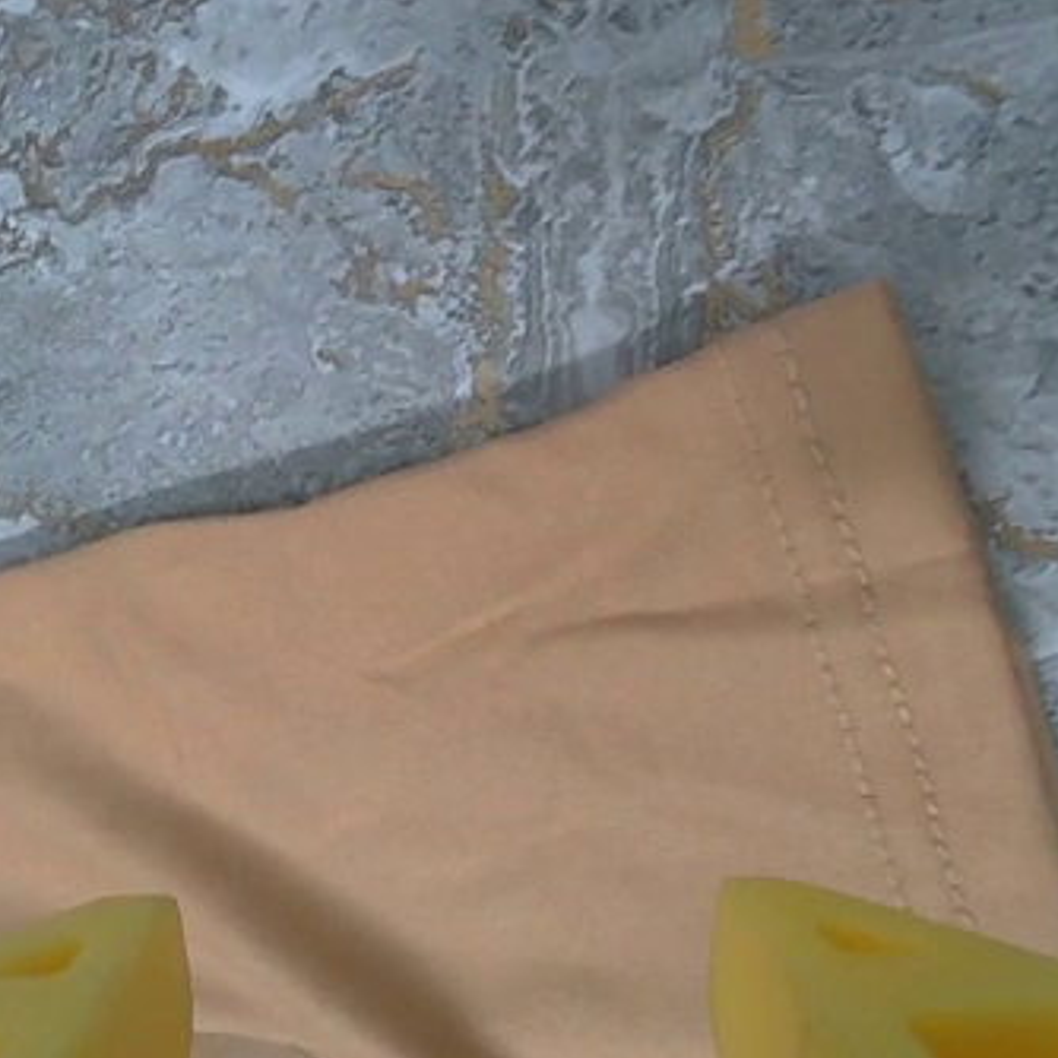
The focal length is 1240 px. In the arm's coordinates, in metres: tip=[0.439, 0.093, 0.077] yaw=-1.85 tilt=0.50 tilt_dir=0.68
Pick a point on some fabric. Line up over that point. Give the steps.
Fabric: pixel (448, 730)
Going straight down, the gripper lands at: (650, 695)
Error right in the picture ≈ -0.027 m
Error up in the picture ≈ -0.008 m
Picture right, in the arm's axes = (cos(yaw), sin(yaw)) = (cos(-1.85), sin(-1.85)) = (-0.276, -0.961)
Picture up, in the arm's axes = (-sin(yaw), cos(yaw)) = (0.961, -0.276)
Move = error right × picture right + error up × picture up = -0.027 × (-0.276, -0.961) + (-0.008) × (0.961, -0.276) = (0.000, 0.028) m
New position = tip + move = (0.439, 0.093) + (0.000, 0.028) = (0.439, 0.121) m
Length of the move = √(0.000² + 0.028²) = 0.028 m
Lined up already (within 0.02 m)? 0.028 ≥ 0.02, so no
